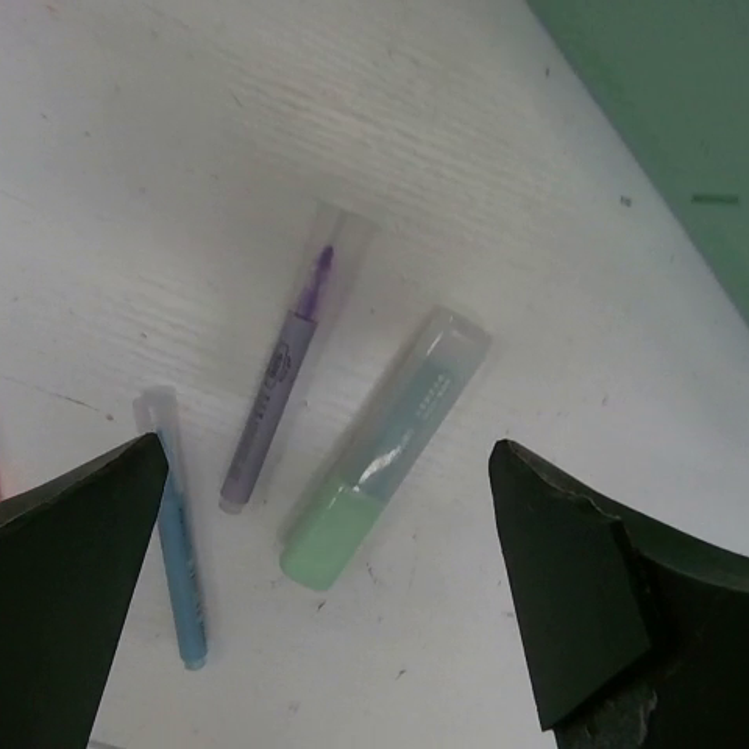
Seen through the front of a slide of this image, which side holds the blue pen at pixel (x=155, y=409), right or left?
Answer:
left
Imagine a barrier running down the right edge of the frame. Which would be nearer to it sideways, the purple pen at pixel (x=300, y=320) or the blue pen at pixel (x=155, y=409)?
Answer:
the purple pen
